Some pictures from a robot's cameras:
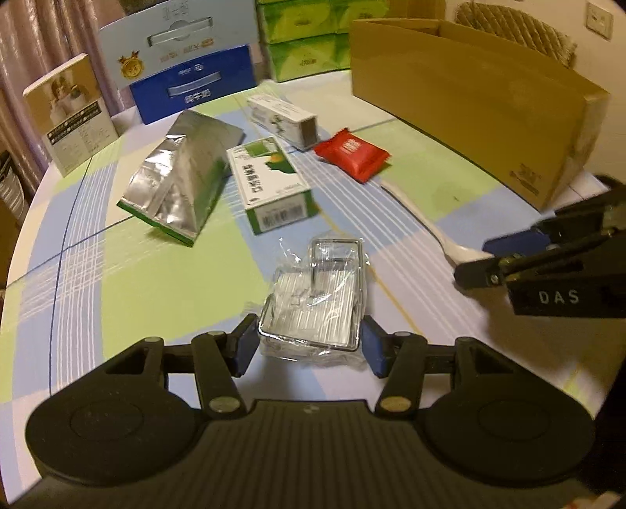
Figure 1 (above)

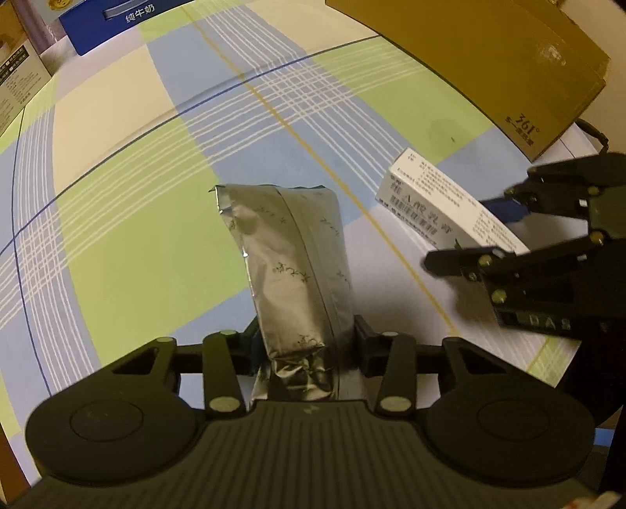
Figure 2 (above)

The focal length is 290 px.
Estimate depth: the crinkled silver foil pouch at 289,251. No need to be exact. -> The crinkled silver foil pouch at 289,251 has a depth from the camera of 5 inches.
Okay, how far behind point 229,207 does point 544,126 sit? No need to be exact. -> Point 544,126 is farther from the camera than point 229,207 by 3 inches.
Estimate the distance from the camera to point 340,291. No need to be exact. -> The picture puts point 340,291 at a depth of 5 inches.
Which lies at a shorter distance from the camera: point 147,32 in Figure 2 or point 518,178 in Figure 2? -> The nearer to the camera, of point 147,32 in Figure 2 and point 518,178 in Figure 2, is point 518,178 in Figure 2.
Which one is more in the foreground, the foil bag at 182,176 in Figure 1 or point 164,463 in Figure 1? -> Comparing how far the foil bag at 182,176 in Figure 1 and point 164,463 in Figure 1 are from the camera, the nearer is point 164,463 in Figure 1.
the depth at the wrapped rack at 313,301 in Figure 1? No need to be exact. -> The wrapped rack at 313,301 in Figure 1 lies at roughly 6 inches from the camera.
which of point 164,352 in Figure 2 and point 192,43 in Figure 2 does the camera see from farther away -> Measured from the camera, the farther of point 164,352 in Figure 2 and point 192,43 in Figure 2 is point 192,43 in Figure 2.
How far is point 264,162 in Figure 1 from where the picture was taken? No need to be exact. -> The camera is separated from point 264,162 in Figure 1 by 10 inches.
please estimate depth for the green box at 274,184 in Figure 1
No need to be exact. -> The green box at 274,184 in Figure 1 lies at roughly 9 inches from the camera.
